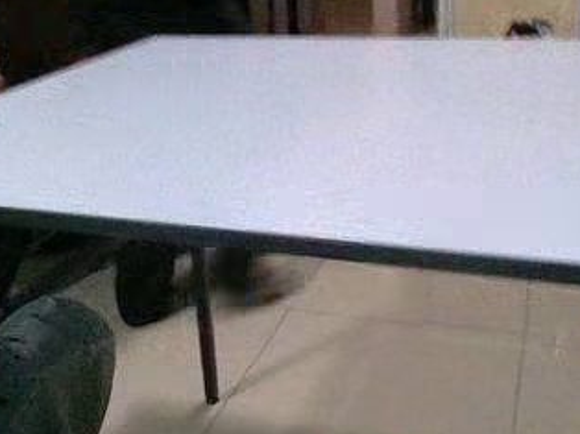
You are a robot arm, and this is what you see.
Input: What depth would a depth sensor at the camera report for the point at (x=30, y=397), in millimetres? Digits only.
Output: 76
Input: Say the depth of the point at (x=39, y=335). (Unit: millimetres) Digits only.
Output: 86
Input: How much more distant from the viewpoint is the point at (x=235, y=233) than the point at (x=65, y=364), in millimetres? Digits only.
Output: 391
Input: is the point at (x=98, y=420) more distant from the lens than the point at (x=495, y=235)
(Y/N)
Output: N
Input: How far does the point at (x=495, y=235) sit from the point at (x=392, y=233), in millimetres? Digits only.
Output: 61
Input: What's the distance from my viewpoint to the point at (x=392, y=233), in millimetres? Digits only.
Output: 452
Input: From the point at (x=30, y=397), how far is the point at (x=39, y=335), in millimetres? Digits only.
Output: 11
